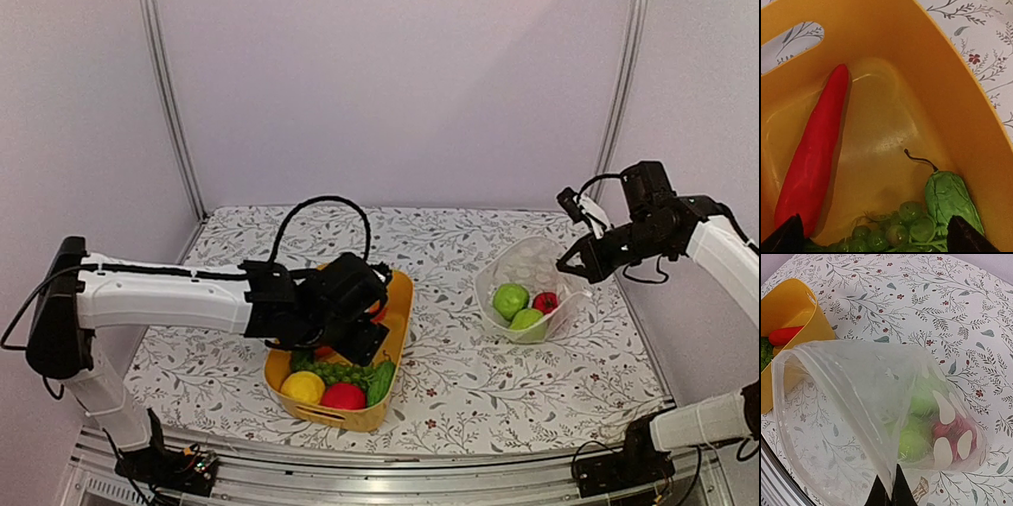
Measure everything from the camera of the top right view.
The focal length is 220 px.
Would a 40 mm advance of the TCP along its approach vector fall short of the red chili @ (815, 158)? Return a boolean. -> true
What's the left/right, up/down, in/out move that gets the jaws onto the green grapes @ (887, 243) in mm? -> right: 9; down: 77; forward: 39
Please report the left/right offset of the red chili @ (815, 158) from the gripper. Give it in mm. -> left: 52
